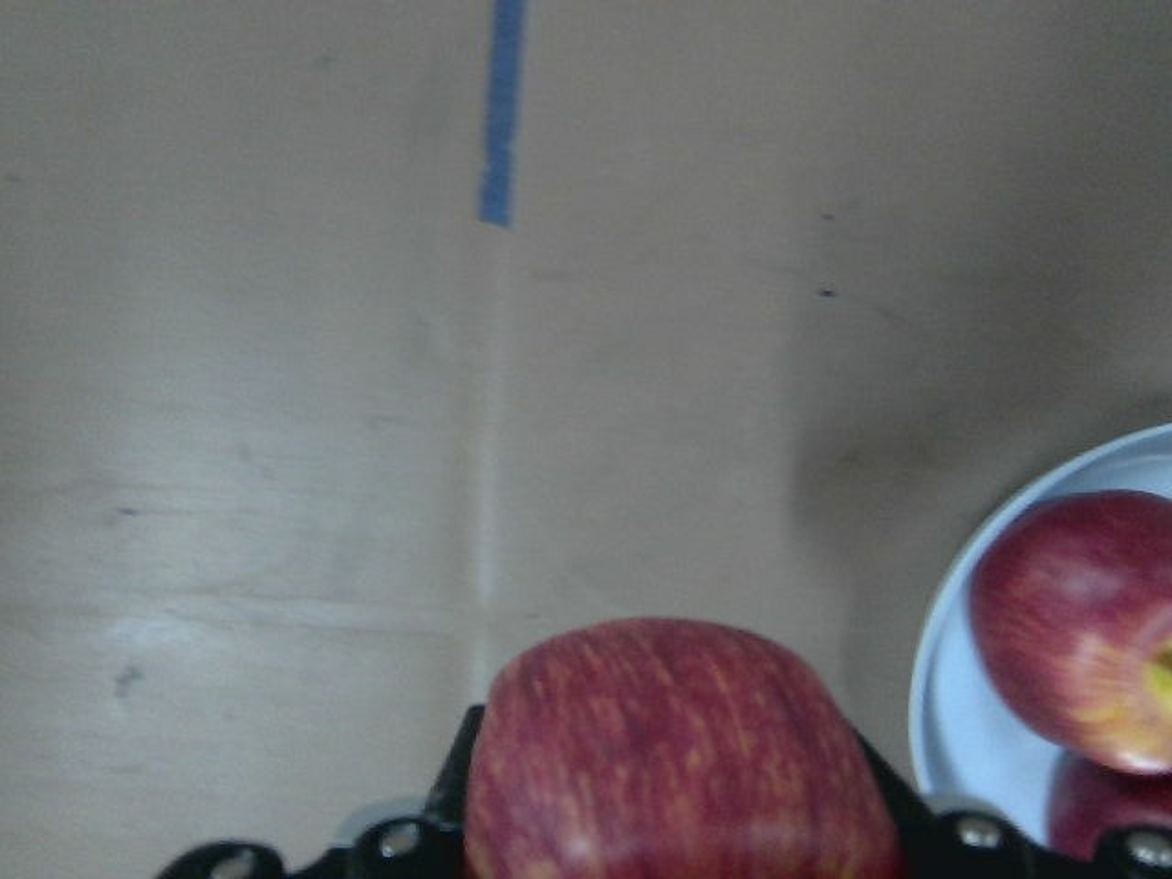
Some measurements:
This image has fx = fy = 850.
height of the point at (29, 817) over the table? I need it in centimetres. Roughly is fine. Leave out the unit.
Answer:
0
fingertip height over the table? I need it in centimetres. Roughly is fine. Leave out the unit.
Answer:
13
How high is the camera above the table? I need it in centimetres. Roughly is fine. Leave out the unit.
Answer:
28
